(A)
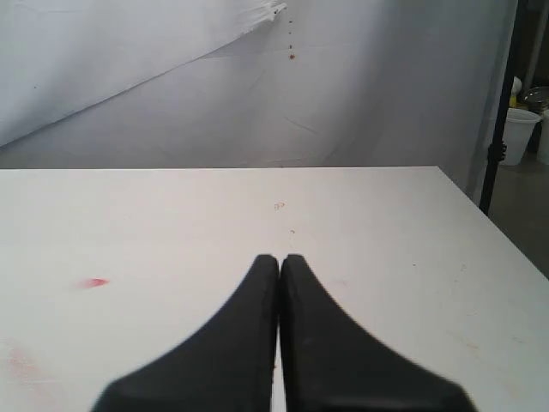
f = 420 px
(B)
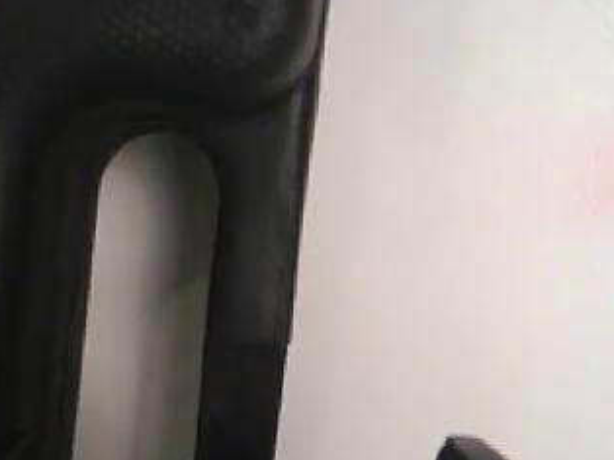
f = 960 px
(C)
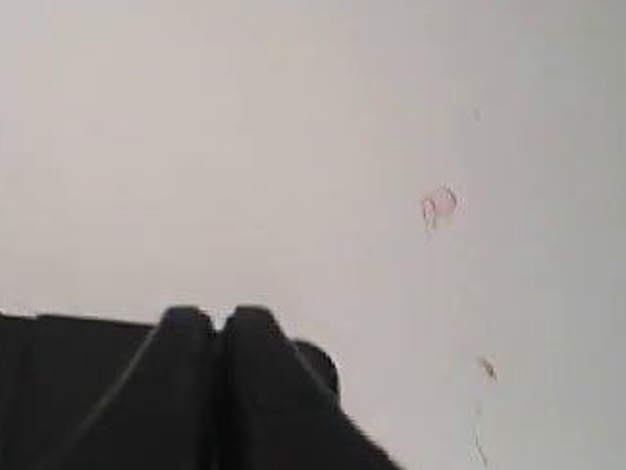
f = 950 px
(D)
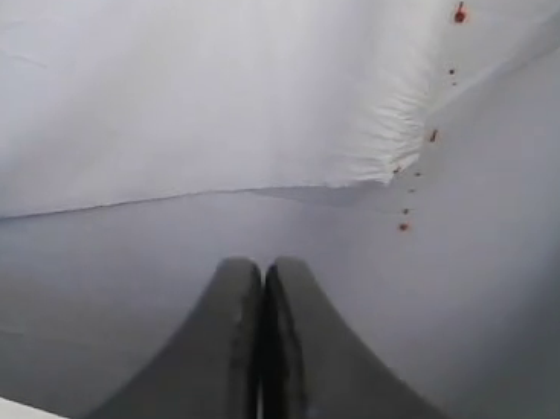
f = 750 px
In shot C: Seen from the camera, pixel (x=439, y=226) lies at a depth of 40.1 cm.
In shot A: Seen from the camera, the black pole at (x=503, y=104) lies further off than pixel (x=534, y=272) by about 44.5 cm.
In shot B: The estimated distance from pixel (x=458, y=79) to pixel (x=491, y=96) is 0.7 cm.
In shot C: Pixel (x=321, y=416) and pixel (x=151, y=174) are 31.5 cm apart.
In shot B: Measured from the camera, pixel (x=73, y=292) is 16.5 cm away.
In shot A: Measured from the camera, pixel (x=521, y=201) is 224.8 cm away.
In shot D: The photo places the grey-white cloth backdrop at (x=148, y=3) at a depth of 81.3 cm.
